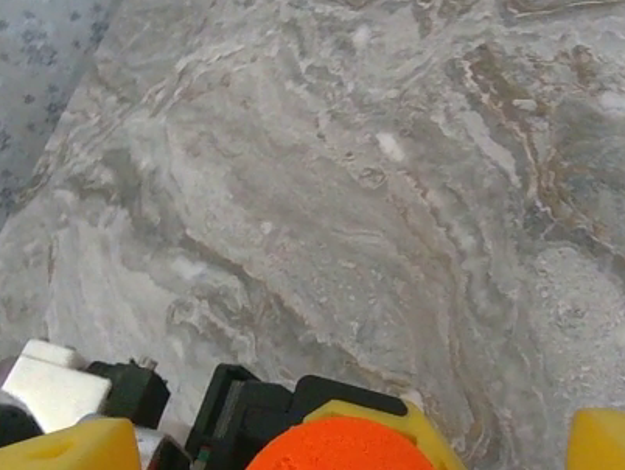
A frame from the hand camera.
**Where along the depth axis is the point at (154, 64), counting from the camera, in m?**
Seen from the camera, the point at (154, 64) lies at a depth of 0.633 metres.

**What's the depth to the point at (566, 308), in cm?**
Seen from the camera, the point at (566, 308) lies at a depth of 33.1 centimetres.

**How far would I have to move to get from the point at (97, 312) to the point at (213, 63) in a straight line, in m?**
From the point at (97, 312) to the point at (213, 63) it is 0.253 metres.

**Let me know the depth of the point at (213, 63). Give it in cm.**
Relative to the camera, the point at (213, 63) sits at a depth of 57.9 centimetres.

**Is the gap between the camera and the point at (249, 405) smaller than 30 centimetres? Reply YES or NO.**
YES.

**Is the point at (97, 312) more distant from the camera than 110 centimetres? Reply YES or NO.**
NO.

